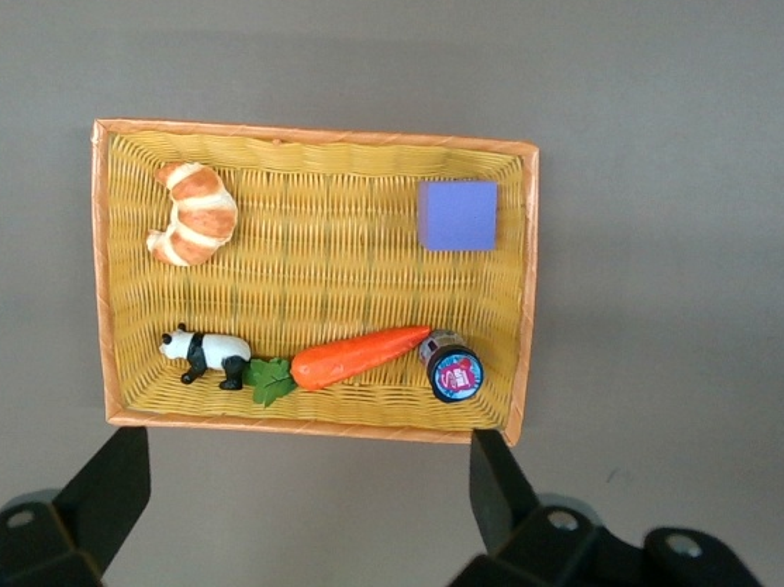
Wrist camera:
Question: how much do we translate the arm in the plane perpendicular to the gripper's axis to target the cube near (456, 210)
Reply in plain English.
Answer: 0.109 m right and 0.074 m up, then it's aligned.

Question: How far does the hand have to reach forward to get level with the cube near (456, 210)? Reply in plain English.
Answer: 0.325 m forward.

Question: Is the tray near (325, 262) still farther away than 0.7 m along the line the tool tip is pointing? True or false?
Answer: False.

Question: How far across, left or right, is the small bottle near (453, 365) from the jaws? Reply in plain English.
Answer: 0.107 m right.

Question: How far are you from the toy panda near (206, 351)? Measure from the fingertips. Reply in plain English.
Answer: Approximately 0.391 m.

Question: Is the carrot near (331, 362) positioned less than 0.28 m from the arm's fingertips? True or false?
Answer: False.

Question: Need the vertical delta between the gripper's pointing axis and the tray near (325, 262) in end-effector coordinates. Reply in plain English.
Answer: 0.021 m up in the wrist view.

